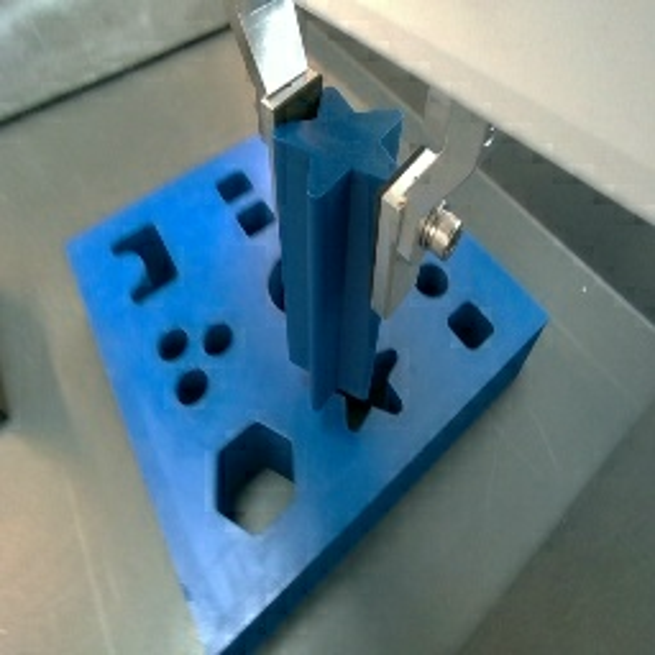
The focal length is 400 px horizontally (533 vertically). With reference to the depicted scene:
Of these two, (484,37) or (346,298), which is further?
(346,298)

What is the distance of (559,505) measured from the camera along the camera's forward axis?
0.242 m

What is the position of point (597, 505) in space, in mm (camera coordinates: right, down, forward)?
(162, 78, 232)

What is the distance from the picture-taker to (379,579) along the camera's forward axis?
0.225 meters

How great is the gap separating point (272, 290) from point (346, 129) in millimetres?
150

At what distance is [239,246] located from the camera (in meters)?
0.277

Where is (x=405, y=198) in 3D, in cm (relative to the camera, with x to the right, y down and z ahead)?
(2.2, -2.5, 10.2)

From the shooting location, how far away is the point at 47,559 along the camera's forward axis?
0.768ft

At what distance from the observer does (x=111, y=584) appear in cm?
22.7

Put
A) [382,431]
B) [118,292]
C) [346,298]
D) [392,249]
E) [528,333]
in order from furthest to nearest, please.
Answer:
[118,292] > [528,333] > [382,431] > [346,298] > [392,249]

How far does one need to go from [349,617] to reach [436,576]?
5.2 centimetres

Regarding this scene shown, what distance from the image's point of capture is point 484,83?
0.075m

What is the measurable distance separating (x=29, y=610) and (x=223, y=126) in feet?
1.141

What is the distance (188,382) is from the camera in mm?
236

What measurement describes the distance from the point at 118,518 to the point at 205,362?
0.092m

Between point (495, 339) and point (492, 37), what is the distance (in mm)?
186

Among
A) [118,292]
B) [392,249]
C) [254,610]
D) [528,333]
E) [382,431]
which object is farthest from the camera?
[118,292]

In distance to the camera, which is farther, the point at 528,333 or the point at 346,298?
the point at 528,333

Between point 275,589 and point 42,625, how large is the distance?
14.3cm

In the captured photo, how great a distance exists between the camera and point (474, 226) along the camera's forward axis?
1.148 feet

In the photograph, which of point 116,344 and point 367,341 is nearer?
point 367,341

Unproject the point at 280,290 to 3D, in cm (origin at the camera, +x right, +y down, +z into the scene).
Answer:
(-2.8, -2.0, 28.2)

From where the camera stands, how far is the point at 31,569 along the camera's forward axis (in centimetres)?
23.2
